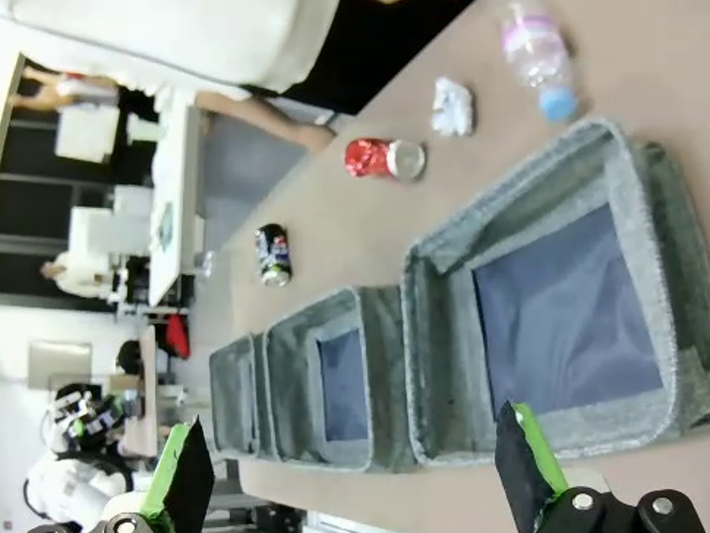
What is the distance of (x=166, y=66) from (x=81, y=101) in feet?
17.676

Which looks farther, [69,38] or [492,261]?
[69,38]

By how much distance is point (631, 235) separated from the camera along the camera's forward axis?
1.076 feet

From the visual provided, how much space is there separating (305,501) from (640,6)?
0.862 m

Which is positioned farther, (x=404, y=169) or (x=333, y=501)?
(x=333, y=501)

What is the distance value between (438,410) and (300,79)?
550 mm

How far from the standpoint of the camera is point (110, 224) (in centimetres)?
461.3

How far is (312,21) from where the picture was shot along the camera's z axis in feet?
2.404

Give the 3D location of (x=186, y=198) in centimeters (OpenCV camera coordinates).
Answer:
(-65.4, -26.9, 201.4)

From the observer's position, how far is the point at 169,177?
219.1 centimetres

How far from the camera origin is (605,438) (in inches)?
14.77

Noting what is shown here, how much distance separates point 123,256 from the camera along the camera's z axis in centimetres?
468.7

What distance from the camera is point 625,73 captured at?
40.4cm

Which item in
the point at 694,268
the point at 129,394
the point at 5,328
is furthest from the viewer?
the point at 5,328

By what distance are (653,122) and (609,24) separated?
10.9 cm

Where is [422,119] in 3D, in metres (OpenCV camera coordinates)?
(0.086, -0.187, 0.661)

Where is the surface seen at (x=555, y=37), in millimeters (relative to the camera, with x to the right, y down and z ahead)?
(186, -212, 441)

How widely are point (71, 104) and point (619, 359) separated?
19.892 feet

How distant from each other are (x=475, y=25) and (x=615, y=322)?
38.2 cm

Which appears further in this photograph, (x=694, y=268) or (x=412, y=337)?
(x=412, y=337)

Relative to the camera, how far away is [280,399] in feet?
2.665

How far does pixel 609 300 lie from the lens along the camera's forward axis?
0.403 m

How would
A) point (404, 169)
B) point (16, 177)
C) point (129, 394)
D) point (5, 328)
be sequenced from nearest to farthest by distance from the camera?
1. point (404, 169)
2. point (129, 394)
3. point (5, 328)
4. point (16, 177)
